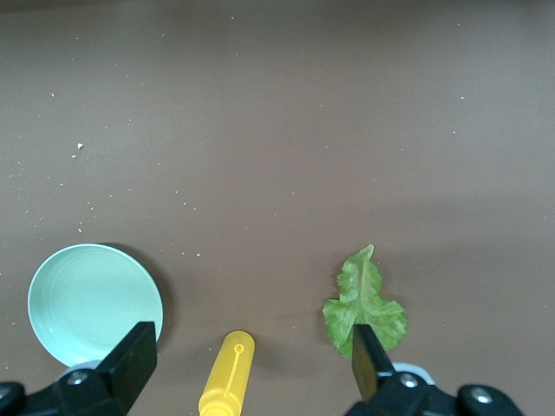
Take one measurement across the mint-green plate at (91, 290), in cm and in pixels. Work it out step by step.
Physical size ≈ 19.2 cm
Opposite edges: (31, 323), (150, 278)
Size in the image = √((150 - 31)² + (323 - 278)²) = 127 px
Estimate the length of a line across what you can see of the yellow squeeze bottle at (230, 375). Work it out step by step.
Physical size ≈ 4.5 cm
Opposite edges: (211, 371), (247, 379)
Size in the image = √((247 - 211)² + (379 - 371)²) = 37 px
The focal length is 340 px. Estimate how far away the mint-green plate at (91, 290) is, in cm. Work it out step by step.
Depth = focal length · physical size / size in the image = 340 · 19.2 / 127 = 51.4 cm
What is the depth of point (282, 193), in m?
0.472
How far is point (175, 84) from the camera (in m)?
0.457
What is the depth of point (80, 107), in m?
0.466
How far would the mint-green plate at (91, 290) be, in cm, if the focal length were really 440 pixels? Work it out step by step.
Depth = focal length · physical size / size in the image = 440 · 19.2 / 127 = 66.5 cm
